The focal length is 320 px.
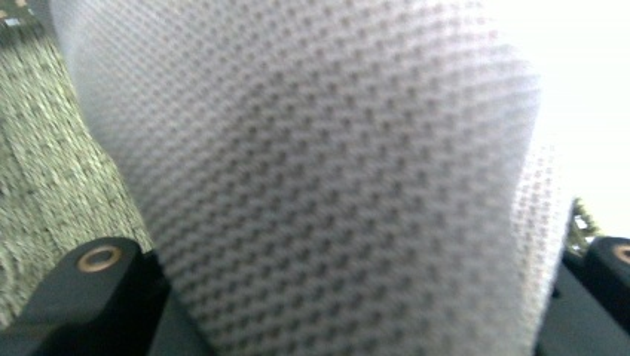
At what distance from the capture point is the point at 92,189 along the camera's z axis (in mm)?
210

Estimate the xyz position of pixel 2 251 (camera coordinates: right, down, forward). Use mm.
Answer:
(-183, 43, 188)

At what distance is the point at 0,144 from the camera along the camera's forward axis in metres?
0.202

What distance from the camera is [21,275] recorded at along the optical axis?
188mm

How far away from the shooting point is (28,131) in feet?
0.690

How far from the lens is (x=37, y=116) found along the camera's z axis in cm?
21.4

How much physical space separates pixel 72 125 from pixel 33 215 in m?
0.063

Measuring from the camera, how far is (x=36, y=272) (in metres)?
0.191

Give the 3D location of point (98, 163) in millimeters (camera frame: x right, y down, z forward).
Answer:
(-145, -10, 215)

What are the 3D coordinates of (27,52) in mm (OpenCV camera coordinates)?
(-199, -87, 222)

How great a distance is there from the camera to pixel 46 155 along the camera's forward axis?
8.24 inches

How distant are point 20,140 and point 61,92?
0.133ft

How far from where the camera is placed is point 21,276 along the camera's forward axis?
0.188 m

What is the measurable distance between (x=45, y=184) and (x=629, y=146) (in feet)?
1.707

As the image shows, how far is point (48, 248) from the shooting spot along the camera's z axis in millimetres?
196
